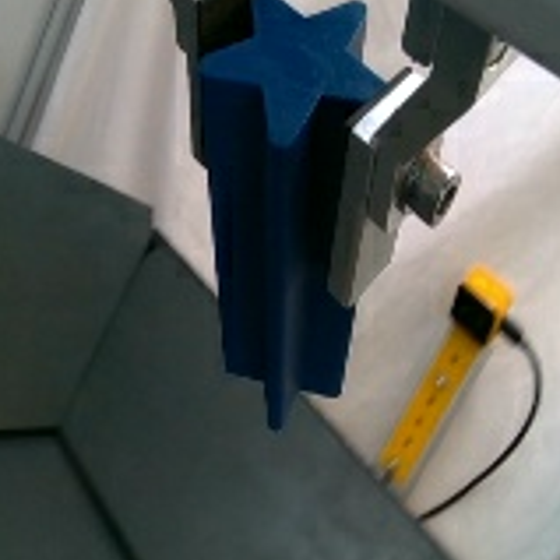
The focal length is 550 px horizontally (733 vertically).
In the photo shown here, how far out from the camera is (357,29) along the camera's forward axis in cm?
14.0

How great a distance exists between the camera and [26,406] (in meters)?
0.497

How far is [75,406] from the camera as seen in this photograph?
543 millimetres

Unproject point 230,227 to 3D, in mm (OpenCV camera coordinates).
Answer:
(-12, -9, 132)

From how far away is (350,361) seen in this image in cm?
62.4

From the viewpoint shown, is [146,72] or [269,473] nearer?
[269,473]

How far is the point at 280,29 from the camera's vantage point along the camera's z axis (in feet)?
0.440

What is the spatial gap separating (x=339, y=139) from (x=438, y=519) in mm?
530

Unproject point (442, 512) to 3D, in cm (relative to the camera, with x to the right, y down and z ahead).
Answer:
(17.0, 18.4, 58.2)

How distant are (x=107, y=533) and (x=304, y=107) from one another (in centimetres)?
44.1

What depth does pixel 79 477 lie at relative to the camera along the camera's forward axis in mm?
508

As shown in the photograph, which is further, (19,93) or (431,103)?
(19,93)

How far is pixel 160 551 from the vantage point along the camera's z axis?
1.530 ft

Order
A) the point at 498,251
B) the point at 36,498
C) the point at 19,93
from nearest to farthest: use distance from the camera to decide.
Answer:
the point at 36,498, the point at 498,251, the point at 19,93

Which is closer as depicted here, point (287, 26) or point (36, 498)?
point (287, 26)

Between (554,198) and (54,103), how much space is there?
76.9cm

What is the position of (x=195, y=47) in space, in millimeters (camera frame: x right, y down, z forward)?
(-20, -42, 133)

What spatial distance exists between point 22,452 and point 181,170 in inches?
15.22

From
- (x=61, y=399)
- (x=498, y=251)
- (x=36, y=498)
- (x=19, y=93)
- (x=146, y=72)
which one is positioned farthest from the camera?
(x=19, y=93)

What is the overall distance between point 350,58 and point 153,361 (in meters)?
0.480

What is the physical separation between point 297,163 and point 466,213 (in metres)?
0.525

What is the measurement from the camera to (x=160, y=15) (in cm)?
83.7

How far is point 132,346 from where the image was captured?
0.583 meters
